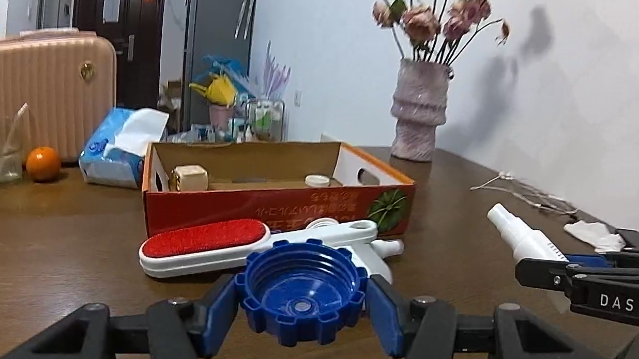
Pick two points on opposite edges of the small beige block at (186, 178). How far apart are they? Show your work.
Physical span ≈ 5.0 cm
Endpoints: (174, 178), (208, 178)
Span in pixels = 208 − 174 = 34 px
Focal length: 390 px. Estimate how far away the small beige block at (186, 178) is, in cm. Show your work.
Depth = focal length × physical span / span in pixels = 390 × 5.0 / 34 = 57.4 cm
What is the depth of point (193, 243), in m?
0.355
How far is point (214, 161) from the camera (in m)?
0.607
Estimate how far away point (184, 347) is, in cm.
7.6
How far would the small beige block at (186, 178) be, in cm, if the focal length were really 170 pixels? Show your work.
Depth = focal length × physical span / span in pixels = 170 × 5.0 / 34 = 25.0 cm
